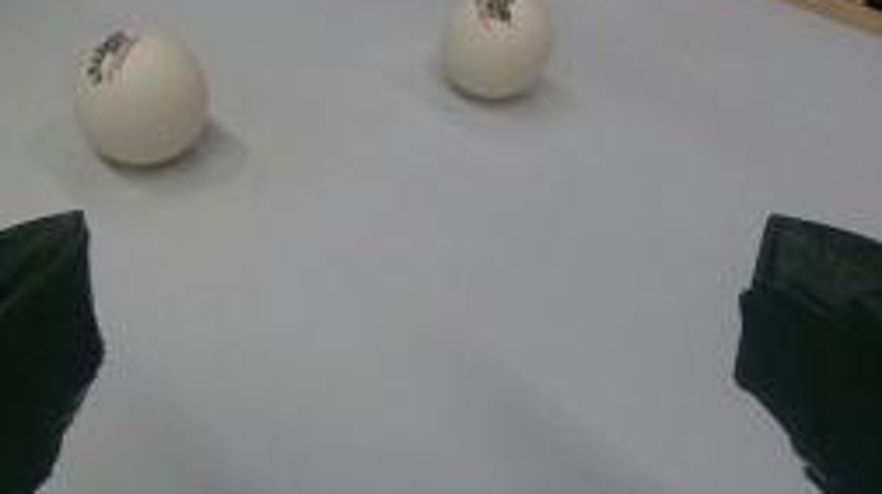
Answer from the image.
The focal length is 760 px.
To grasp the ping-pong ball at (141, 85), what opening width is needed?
3.6 centimetres
